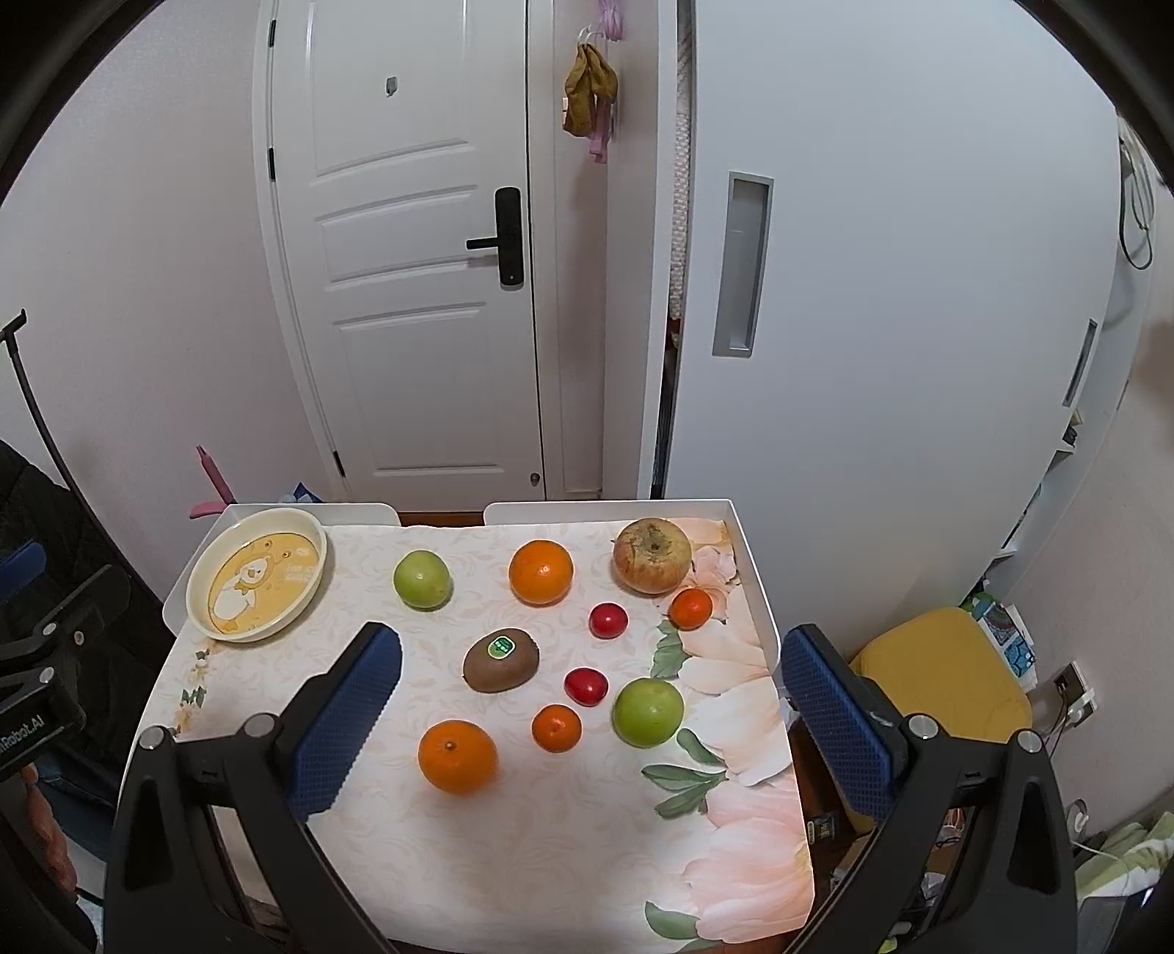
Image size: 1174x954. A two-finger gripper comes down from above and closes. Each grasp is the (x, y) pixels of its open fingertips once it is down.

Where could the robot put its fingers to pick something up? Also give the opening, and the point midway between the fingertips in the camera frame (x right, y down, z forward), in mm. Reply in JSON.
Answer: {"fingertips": [[390, 602], [460, 574]], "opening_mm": 75, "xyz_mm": [-156, 84, 407]}

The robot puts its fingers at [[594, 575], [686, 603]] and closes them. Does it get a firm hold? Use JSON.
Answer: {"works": false, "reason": "slips"}

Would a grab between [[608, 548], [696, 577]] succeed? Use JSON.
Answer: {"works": true}

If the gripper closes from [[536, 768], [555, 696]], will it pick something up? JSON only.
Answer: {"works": true}

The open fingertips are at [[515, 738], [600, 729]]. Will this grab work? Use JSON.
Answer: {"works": true}

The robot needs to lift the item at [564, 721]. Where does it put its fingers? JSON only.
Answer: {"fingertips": [[520, 738], [594, 727]]}

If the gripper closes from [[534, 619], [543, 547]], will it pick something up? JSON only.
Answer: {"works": true}

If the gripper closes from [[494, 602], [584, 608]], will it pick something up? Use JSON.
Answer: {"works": false, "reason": "slips"}

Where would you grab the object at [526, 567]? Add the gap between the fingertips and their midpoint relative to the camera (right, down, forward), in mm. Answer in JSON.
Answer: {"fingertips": [[500, 586], [583, 575]], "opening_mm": 79, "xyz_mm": [-44, 75, 417]}

